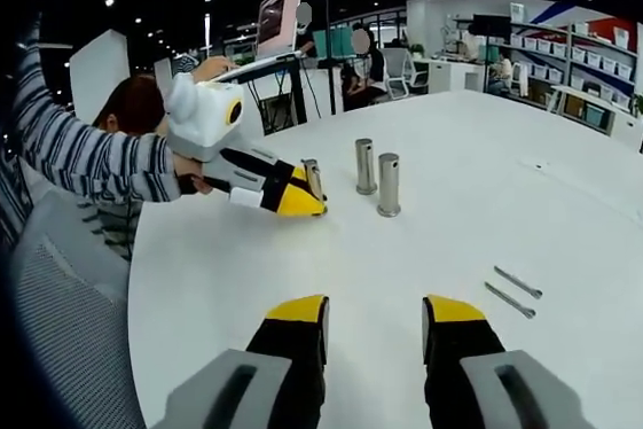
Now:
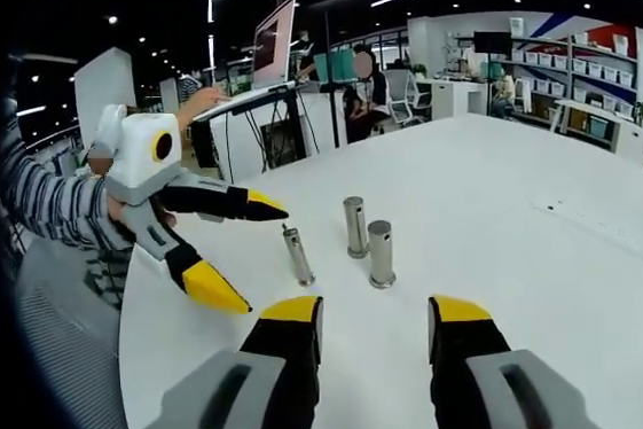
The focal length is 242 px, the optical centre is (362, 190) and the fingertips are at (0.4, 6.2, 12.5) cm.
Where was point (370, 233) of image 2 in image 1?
[380, 163]
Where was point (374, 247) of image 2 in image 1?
[382, 178]
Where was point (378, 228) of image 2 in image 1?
[387, 158]
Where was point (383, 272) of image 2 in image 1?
[390, 202]
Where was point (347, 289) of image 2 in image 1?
[356, 221]
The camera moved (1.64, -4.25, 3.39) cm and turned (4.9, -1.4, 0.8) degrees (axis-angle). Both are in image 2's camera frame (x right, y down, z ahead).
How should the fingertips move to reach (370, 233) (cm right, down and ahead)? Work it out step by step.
In image 1: (380, 163)
Lens distortion: small
With the camera's turn undone = (380, 163) rotated by (-4.9, 1.4, -0.8) degrees = (386, 183)
Shift in y = 183 - 233 = -50 px
Pixels from centre = 183 - 190 = -7 px
Depth = (focal length * move down - pixels from centre * move ahead) / shift = (242 * (-4.25) - (-7) * 3.39) / (-50) = (-1028.5 - (-23.73)) / (-50) = -1004.77 / (-50) = 20.1 cm
Right of the camera = (x - centre x) * depth / focal length = (370 - 362) * 20.1 / 242 = 0.7 cm
Down from the camera = (y - centre y) * depth / focal length = (233 - 190) * 20.1 / 242 = 3.6 cm
From the fingertips = (right, down, depth) - fingertips = (0.7, 3.6, 20.1) - (0.4, 6.2, 12.5) = (0.3, -2.6, 7.6) cm
If I closed now, would that point be between the fingertips? no
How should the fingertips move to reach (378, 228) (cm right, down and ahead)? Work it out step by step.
In image 1: (387, 158)
Lens distortion: small
With the camera's turn undone = (387, 158) rotated by (-4.9, 1.4, -0.8) degrees = (392, 178)
Shift in y = 178 - 228 = -50 px
Pixels from centre = 178 - 190 = -12 px
Depth = (focal length * move down - pixels from centre * move ahead) / shift = (242 * (-4.25) - (-12) * 3.39) / (-50) = (-1028.5 - (-40.68)) / (-50) = -987.82 / (-50) = 19.8 cm
Right of the camera = (x - centre x) * depth / focal length = (378 - 362) * 19.8 / 242 = 1.3 cm
Down from the camera = (y - centre y) * depth / focal length = (228 - 190) * 19.8 / 242 = 3.1 cm
From the fingertips = (right, down, depth) - fingertips = (1.3, 3.1, 19.8) - (0.4, 6.2, 12.5) = (0.9, -3.1, 7.3) cm
If I closed now, would that point be between the fingertips? no
